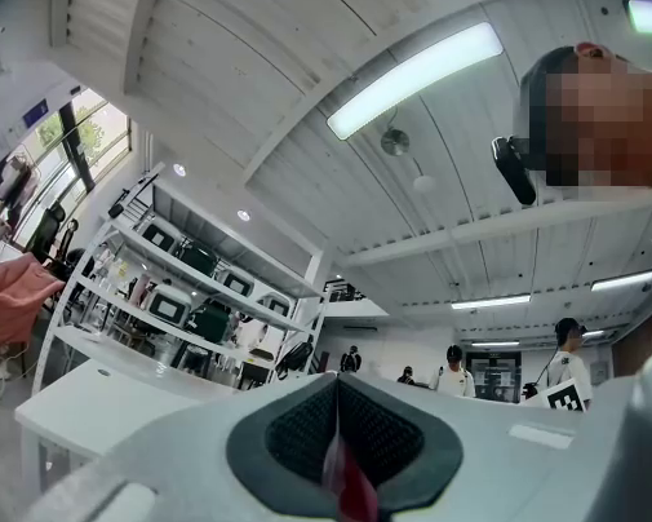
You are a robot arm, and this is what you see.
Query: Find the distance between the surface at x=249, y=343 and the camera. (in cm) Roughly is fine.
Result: Roughly 477 cm.
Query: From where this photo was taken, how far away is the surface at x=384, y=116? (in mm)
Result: 1431 mm, roughly.
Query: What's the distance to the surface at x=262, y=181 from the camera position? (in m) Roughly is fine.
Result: It's roughly 2.43 m from the lens.
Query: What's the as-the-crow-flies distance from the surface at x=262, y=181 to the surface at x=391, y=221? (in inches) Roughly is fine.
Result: Close to 69 in.
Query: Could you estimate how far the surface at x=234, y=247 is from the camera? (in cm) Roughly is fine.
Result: The camera is 174 cm from the surface at x=234, y=247.
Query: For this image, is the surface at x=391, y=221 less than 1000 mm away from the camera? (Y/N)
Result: N.
